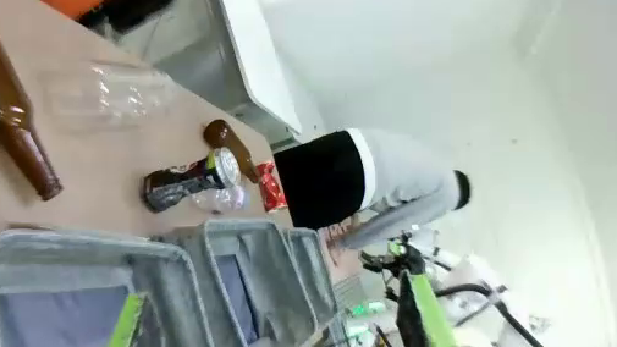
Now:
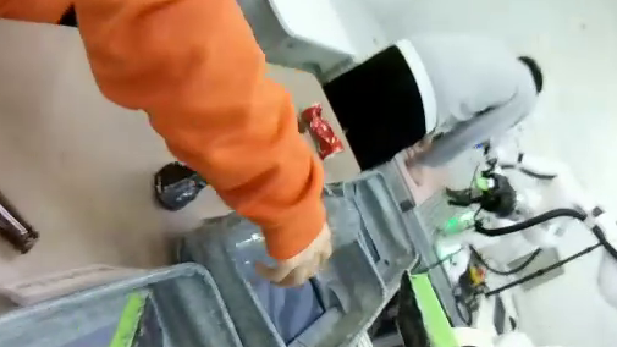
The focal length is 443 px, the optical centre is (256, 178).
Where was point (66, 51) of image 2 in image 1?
[91, 53]
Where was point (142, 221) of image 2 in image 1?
[129, 212]
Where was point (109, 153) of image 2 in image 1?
[112, 147]
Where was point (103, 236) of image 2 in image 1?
[100, 213]
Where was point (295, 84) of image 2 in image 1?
[251, 141]
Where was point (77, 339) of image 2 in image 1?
[71, 291]
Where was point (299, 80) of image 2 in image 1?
[256, 138]
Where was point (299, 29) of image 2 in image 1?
[259, 97]
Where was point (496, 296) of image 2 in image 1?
out of view
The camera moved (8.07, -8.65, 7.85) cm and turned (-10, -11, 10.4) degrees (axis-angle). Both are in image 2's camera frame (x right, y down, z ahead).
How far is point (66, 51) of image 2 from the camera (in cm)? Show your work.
Same point in image 1: (91, 53)
Lens distortion: too large to triangulate
Depth ≈ 51.5 cm
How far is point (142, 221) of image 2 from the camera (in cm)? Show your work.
Same point in image 1: (129, 212)
Lens distortion: small
Corrected for the turn = (129, 212) rotated by (10, 11, -10.4) degrees = (218, 149)
Shift in x = 218 - 142 = 76 px
Pixels from centre = 218 - 256 = -38 px
Depth = (focal length · move right - pixels from centre · move ahead) / shift = (443 · 8.07 - (-38) · 7.85) / 76 = (3575.01 - (-298.3)) / 76 = 3873.31 / 76 = 51.0 cm
